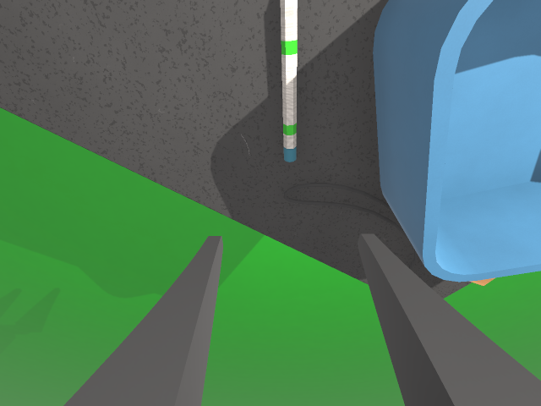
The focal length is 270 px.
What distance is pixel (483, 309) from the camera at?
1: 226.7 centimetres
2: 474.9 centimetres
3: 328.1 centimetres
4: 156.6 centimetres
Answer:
4
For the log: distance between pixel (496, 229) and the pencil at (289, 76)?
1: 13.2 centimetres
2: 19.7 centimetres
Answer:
2
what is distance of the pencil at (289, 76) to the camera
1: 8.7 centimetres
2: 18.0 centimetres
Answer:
2
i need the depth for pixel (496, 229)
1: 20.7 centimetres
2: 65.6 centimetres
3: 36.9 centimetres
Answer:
1
